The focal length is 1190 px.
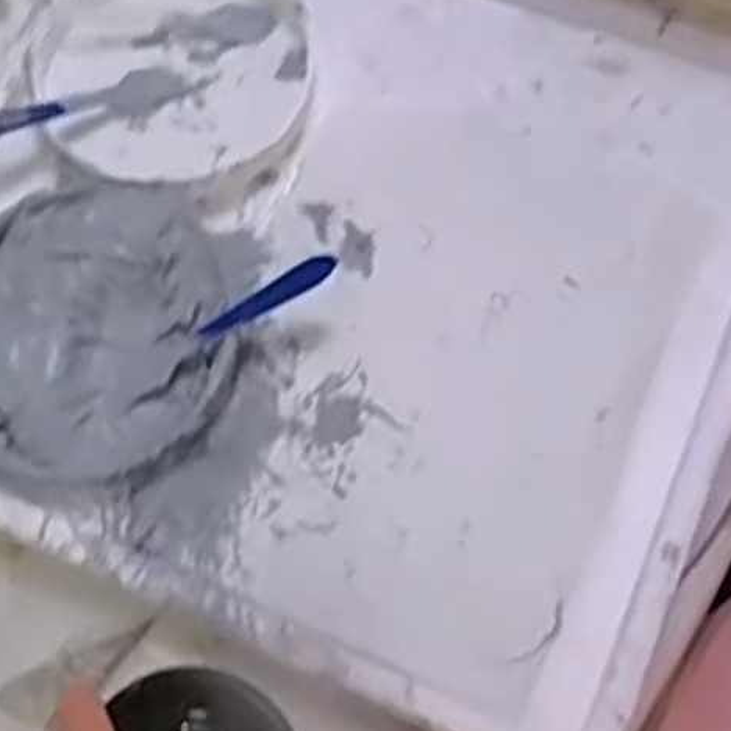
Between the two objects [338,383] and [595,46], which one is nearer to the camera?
[338,383]

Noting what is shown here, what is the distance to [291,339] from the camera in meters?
0.386

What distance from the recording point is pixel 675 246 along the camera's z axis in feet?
1.287

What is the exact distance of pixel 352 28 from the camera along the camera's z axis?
1.403 ft

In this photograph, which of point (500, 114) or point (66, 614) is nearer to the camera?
point (66, 614)

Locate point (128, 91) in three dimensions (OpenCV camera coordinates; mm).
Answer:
(-84, -97, 415)

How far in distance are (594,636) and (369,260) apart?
0.138m

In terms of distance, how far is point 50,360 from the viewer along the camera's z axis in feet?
1.218

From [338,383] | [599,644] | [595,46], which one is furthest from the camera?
[595,46]

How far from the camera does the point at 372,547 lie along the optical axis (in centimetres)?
36.0

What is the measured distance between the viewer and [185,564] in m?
0.356

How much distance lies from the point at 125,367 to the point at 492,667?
0.145m

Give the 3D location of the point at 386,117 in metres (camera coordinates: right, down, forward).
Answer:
(0.007, -0.086, 0.412)

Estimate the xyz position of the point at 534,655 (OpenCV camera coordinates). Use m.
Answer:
(0.048, 0.083, 0.345)

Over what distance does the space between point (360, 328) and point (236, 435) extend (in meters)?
0.053

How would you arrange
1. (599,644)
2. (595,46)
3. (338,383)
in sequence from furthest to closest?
(595,46) → (338,383) → (599,644)

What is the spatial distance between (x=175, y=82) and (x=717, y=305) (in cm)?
20.0

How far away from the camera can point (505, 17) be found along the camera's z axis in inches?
16.88

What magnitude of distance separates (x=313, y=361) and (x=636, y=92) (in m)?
0.149

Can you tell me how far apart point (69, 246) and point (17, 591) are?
0.111 m

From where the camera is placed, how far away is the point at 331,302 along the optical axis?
0.390m

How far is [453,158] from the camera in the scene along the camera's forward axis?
0.407 metres

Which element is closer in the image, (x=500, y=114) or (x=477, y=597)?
(x=477, y=597)
